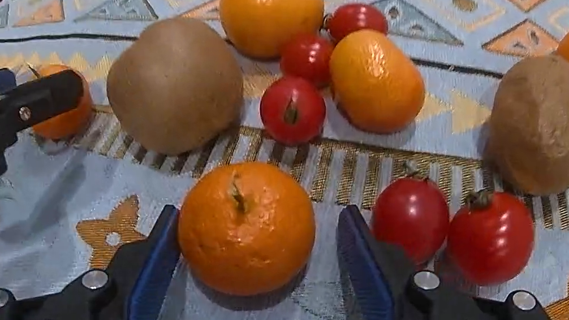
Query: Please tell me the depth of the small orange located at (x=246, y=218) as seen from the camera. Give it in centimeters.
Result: 9.6
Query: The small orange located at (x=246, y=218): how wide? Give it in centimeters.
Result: 4.2
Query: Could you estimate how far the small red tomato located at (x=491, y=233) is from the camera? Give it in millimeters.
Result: 89
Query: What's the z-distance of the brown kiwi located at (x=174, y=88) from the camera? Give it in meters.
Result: 0.133
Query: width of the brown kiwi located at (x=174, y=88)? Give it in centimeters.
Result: 5.8
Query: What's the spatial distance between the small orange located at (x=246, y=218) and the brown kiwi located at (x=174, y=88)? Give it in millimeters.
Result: 62
